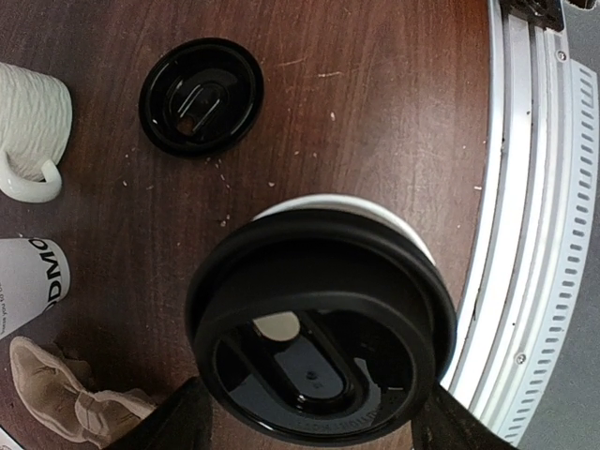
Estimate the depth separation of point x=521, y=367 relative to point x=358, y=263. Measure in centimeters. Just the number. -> 14.9
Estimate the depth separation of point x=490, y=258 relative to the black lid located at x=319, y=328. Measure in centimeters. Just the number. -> 14.3
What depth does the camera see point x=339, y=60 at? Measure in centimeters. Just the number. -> 20.5
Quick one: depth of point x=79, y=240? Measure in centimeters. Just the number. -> 22.5
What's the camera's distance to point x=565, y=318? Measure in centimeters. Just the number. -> 21.8
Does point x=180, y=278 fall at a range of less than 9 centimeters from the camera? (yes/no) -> no
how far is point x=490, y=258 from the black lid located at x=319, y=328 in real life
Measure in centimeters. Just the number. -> 19.9
